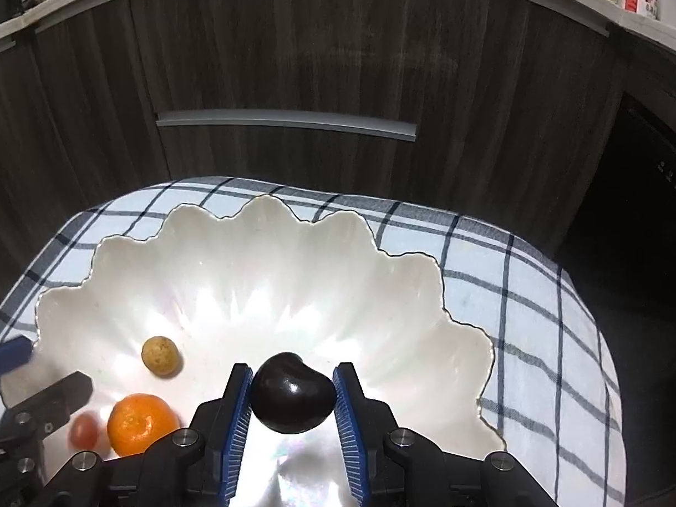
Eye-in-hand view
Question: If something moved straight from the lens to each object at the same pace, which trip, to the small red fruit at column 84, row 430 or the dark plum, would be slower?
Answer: the small red fruit

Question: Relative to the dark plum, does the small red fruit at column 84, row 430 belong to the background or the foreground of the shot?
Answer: the background

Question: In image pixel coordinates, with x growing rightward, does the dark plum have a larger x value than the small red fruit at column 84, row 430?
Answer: yes

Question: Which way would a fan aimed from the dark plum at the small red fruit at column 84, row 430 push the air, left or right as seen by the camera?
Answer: left

